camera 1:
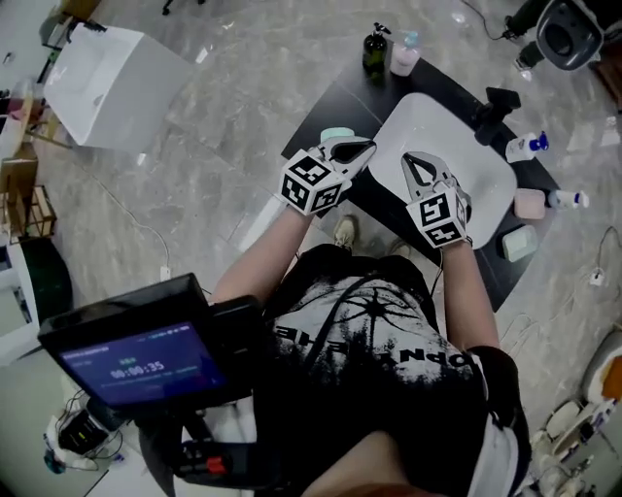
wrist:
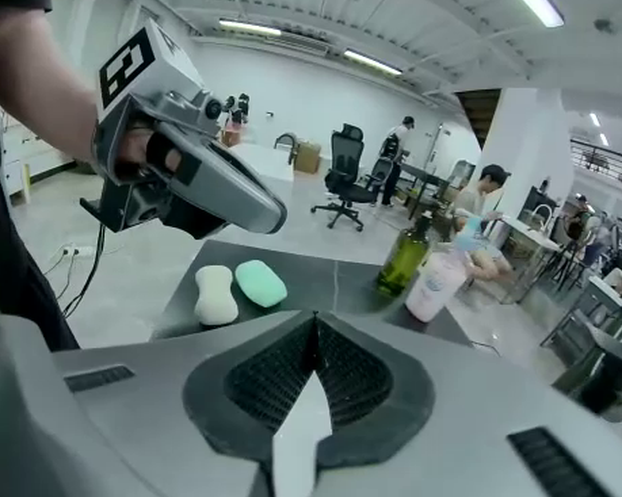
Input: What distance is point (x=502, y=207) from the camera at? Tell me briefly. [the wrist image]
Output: Approximately 2.01 m.
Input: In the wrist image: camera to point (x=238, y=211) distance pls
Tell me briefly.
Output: Estimated at 0.13 m.
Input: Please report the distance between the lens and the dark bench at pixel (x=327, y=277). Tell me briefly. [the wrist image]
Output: 0.38 m or so.
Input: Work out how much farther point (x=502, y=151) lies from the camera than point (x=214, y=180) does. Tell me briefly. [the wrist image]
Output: 1.95 m, approximately.
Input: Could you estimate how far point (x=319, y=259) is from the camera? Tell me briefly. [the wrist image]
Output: About 0.42 m.
